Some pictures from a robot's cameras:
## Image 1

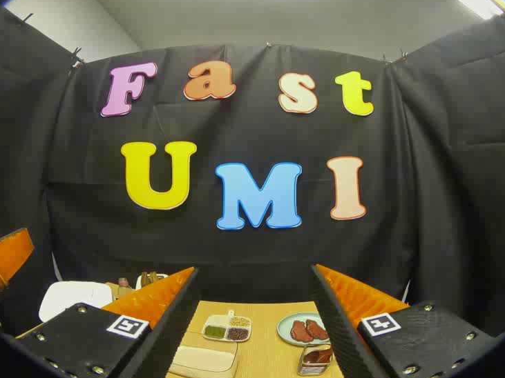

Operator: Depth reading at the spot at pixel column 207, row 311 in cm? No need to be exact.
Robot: 71cm
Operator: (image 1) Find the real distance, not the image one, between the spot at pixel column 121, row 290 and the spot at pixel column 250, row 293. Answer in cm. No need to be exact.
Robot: 54cm
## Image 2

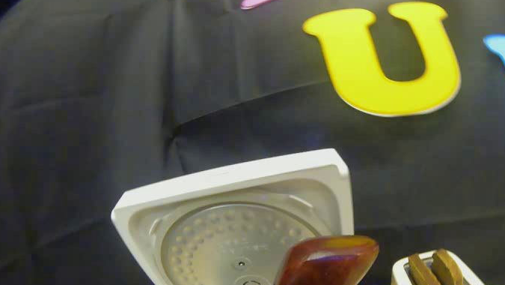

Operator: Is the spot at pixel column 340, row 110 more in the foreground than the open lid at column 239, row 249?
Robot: no
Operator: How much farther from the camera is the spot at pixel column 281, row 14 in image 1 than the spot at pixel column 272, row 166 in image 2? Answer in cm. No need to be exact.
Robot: 148cm
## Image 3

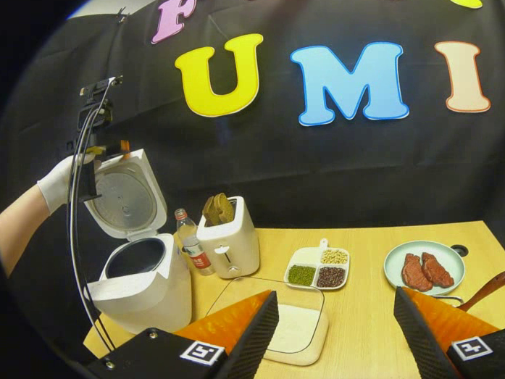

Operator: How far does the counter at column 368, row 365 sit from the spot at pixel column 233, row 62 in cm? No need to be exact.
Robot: 94cm
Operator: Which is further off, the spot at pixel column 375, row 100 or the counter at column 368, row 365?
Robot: the spot at pixel column 375, row 100
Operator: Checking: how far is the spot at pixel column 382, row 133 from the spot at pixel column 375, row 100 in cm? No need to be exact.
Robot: 12cm
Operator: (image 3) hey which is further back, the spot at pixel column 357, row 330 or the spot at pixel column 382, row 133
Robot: the spot at pixel column 382, row 133
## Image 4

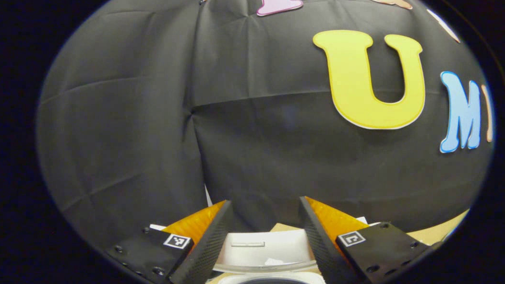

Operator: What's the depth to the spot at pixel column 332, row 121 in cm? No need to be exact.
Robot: 41cm
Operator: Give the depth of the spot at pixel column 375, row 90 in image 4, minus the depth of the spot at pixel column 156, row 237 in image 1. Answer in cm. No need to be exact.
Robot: -53cm
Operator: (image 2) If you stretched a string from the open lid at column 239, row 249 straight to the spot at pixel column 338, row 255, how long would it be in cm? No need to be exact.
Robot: 15cm
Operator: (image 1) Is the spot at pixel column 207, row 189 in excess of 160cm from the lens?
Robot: no
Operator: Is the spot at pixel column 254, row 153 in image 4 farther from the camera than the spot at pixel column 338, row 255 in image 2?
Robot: yes
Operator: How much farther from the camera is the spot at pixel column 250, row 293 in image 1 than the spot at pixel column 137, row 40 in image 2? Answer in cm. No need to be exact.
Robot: 17cm
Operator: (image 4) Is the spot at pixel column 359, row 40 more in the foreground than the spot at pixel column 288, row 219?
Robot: yes
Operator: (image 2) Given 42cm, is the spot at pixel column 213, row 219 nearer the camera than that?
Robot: yes
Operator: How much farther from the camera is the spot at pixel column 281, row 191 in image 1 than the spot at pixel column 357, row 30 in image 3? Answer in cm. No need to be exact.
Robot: 39cm
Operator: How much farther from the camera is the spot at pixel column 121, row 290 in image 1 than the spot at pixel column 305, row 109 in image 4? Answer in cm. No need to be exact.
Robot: 11cm
